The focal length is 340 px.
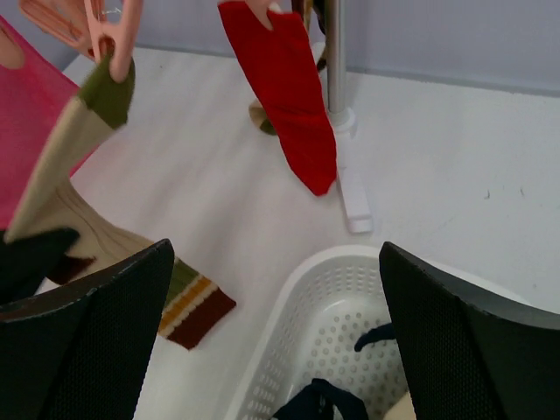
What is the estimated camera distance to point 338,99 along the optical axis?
45.9 cm

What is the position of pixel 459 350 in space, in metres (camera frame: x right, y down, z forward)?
(0.044, 0.035, 0.084)

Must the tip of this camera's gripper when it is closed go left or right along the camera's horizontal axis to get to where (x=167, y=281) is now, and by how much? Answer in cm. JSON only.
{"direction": "left", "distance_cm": 4.5}

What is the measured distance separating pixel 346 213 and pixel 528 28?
361 mm

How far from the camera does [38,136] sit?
1.616 feet

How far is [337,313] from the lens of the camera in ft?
1.230

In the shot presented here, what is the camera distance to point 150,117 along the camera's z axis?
1.931 feet

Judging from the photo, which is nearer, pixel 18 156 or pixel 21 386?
pixel 21 386

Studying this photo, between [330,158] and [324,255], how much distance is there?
116 millimetres

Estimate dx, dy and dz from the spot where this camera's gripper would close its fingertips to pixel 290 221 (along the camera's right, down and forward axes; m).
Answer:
(0.015, -0.002, 0.298)

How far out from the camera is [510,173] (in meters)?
0.442

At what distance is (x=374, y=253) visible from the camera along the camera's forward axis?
1.043 feet

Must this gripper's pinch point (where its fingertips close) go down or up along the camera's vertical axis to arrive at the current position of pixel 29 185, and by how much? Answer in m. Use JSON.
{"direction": "up", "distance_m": 0.031}

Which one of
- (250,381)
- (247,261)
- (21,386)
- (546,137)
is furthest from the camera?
(546,137)

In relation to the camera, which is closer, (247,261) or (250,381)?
(250,381)

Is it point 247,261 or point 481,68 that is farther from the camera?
point 481,68

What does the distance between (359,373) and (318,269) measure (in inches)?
4.58

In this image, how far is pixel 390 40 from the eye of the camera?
1.787 ft

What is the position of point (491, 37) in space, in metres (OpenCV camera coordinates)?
(0.303, -0.249, 0.489)

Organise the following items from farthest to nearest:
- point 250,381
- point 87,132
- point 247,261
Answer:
point 247,261
point 250,381
point 87,132

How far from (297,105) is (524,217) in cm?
31.1

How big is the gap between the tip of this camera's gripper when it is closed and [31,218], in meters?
0.148

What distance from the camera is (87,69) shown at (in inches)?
27.11

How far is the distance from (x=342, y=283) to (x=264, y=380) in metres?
0.124

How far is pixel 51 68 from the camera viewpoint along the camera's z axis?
0.466 meters

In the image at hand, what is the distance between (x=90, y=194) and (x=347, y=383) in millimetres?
442

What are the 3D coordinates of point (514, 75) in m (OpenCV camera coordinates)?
(0.360, -0.206, 0.522)
